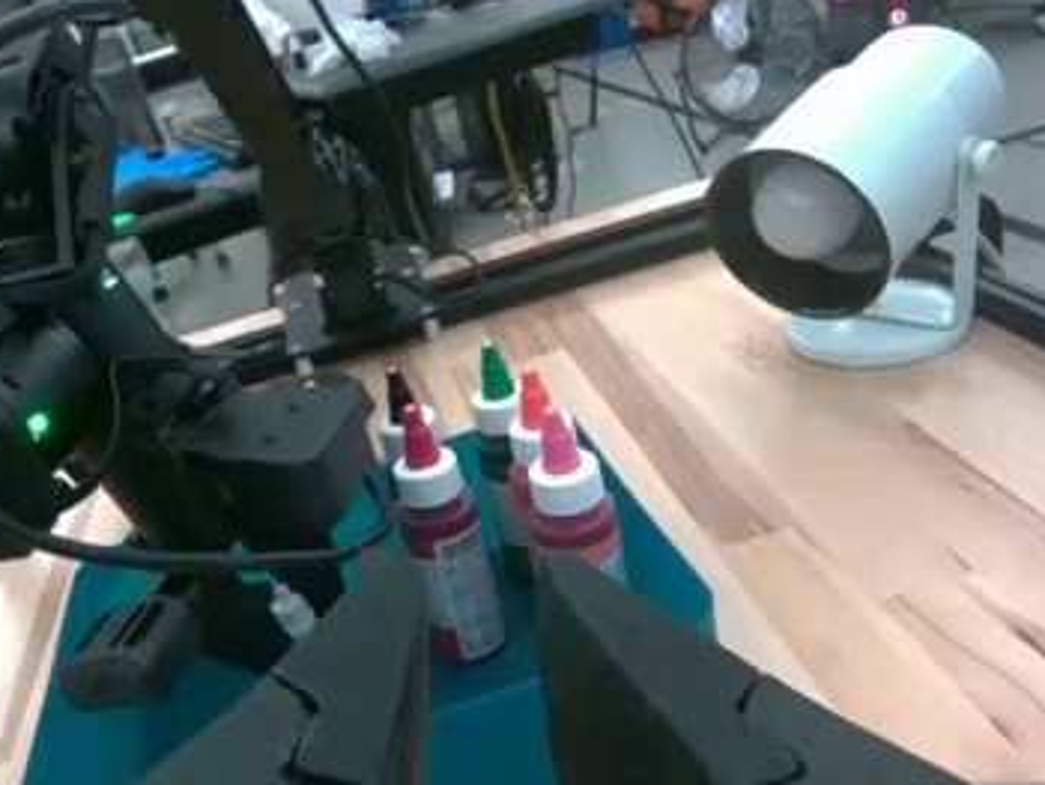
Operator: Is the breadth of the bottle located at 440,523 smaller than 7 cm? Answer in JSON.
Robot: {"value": true}
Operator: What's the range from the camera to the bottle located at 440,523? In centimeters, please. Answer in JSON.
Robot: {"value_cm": 40.1}
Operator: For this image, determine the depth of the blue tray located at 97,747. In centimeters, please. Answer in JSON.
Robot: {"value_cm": 40.9}
